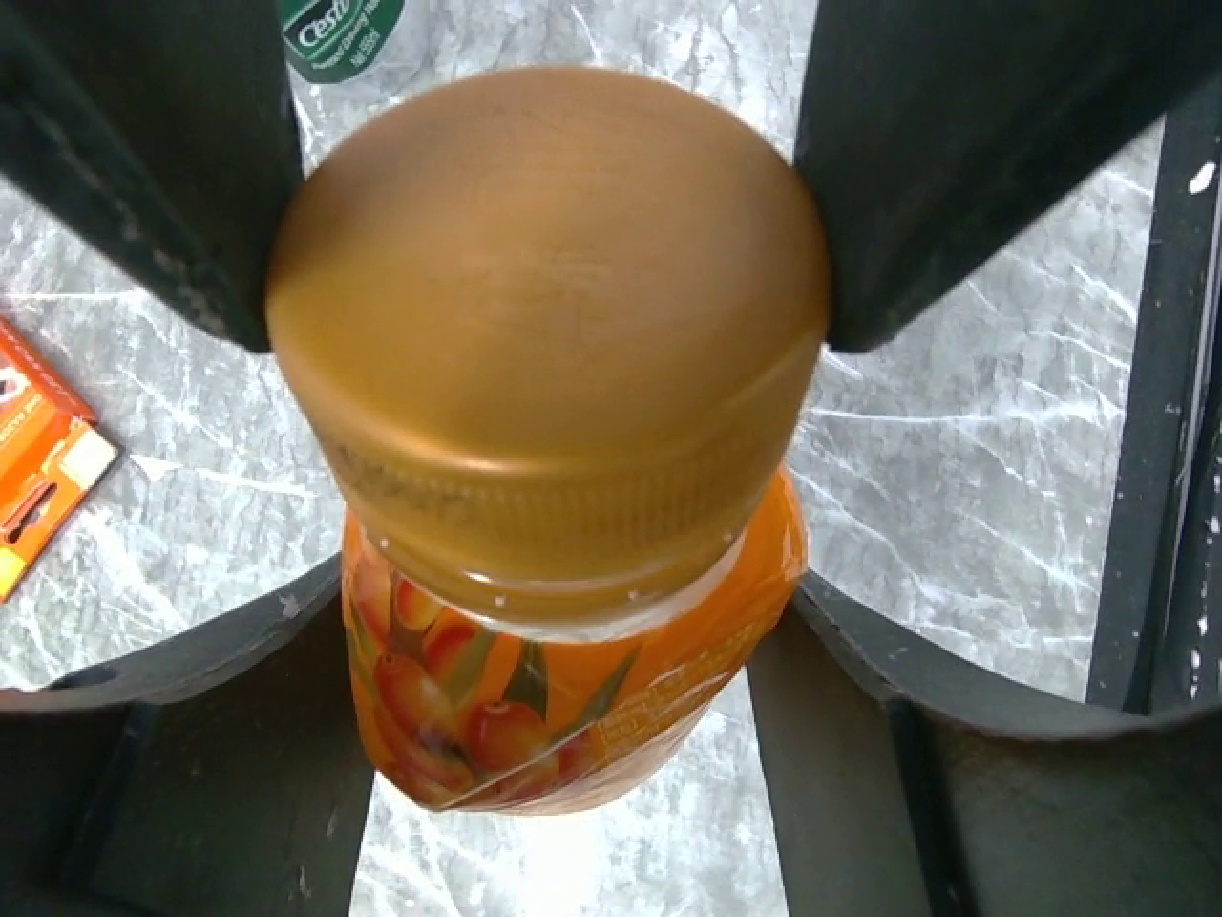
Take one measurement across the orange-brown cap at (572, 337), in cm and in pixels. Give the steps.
Actual span: about 4.7 cm
Edge pixels: (447, 87), (693, 579)
Span in pixels = sqrt((693 - 447)^2 + (579 - 87)^2) = 550 px
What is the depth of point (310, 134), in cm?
36.8
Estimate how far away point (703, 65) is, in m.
0.342
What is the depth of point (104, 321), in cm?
37.1
